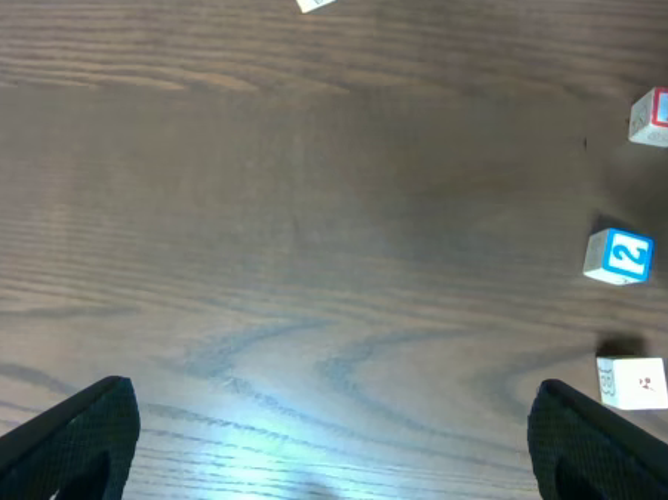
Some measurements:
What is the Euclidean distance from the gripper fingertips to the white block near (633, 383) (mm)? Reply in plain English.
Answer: My estimate: 289 mm.
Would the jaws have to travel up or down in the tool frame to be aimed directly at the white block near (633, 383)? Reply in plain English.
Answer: It's down.
